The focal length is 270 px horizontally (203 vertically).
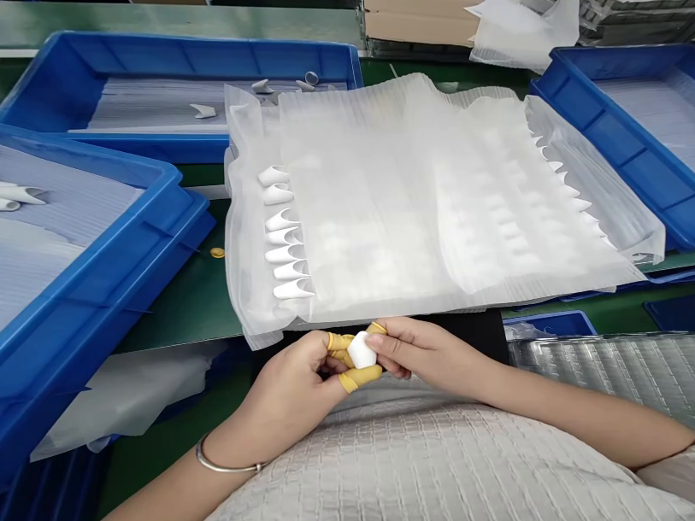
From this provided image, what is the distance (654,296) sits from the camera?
3.694 ft

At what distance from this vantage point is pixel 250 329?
25.5cm

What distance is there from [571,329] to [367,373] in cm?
106.3

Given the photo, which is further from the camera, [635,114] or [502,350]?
[635,114]

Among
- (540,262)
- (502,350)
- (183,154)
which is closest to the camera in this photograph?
(540,262)

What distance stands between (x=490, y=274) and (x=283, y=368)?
0.231 m

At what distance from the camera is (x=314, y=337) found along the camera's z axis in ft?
0.723

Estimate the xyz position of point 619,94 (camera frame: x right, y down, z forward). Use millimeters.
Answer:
(635, -511, 589)

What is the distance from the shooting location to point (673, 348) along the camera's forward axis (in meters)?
0.529

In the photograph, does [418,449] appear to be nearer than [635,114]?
Yes

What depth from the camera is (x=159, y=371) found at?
728 millimetres

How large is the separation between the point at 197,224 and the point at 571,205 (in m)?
0.503

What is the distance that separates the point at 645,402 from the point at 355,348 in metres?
0.739

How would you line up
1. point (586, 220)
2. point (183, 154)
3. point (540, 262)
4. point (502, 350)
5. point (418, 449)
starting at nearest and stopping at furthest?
point (418, 449) < point (540, 262) < point (586, 220) < point (502, 350) < point (183, 154)

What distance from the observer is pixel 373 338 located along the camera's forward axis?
0.224m

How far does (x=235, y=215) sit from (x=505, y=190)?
1.082 feet

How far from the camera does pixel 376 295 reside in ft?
0.944

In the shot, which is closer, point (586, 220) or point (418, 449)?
point (418, 449)

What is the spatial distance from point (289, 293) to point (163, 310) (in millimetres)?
248

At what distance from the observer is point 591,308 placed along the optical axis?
1.170 meters

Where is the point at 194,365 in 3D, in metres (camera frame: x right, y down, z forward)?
(-0.395, 0.368, 0.723)

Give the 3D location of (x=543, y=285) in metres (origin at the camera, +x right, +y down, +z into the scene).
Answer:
(0.205, 0.035, 0.253)

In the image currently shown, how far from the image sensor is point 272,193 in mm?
341
